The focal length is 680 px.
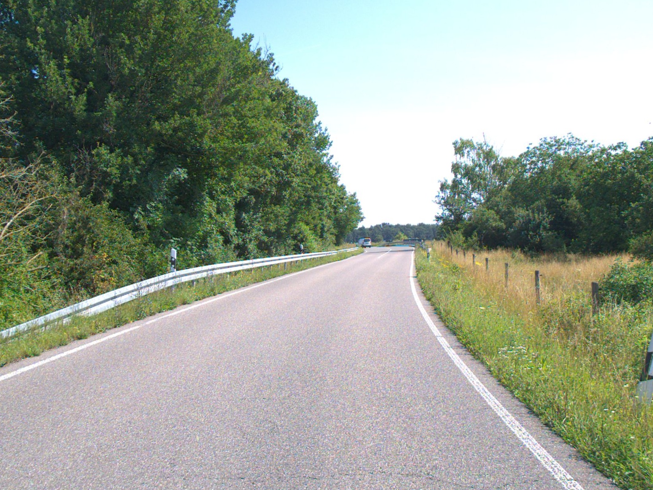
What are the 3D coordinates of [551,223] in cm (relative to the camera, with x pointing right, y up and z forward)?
(2254, 206, 6906)

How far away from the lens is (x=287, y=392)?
23.0 feet

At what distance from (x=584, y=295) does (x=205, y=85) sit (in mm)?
13939

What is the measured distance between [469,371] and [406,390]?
1468 millimetres

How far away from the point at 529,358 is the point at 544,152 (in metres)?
73.5

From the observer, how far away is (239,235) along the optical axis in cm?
3402

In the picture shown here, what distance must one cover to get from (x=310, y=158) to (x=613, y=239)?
2597cm

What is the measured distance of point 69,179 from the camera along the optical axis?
20308 mm

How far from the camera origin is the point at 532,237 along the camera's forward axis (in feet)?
222

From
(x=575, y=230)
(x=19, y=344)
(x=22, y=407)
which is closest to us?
(x=22, y=407)

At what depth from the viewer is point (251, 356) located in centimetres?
907

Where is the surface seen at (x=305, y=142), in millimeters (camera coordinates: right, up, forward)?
(-1422, 6456, 45179)

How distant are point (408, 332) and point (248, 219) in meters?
24.4

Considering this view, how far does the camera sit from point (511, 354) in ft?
28.2

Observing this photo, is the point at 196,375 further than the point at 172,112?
No

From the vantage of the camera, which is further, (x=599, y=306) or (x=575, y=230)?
(x=575, y=230)

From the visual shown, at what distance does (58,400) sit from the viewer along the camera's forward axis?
21.1ft

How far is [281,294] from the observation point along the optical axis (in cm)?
1909

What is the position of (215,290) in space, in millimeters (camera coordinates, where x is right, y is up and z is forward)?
(-3129, -1225, 19199)

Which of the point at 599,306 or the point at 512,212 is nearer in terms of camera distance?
the point at 599,306

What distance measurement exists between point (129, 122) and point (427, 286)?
33.8ft

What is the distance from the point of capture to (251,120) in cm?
2335

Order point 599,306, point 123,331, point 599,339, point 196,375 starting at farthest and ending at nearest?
1. point 599,306
2. point 123,331
3. point 599,339
4. point 196,375
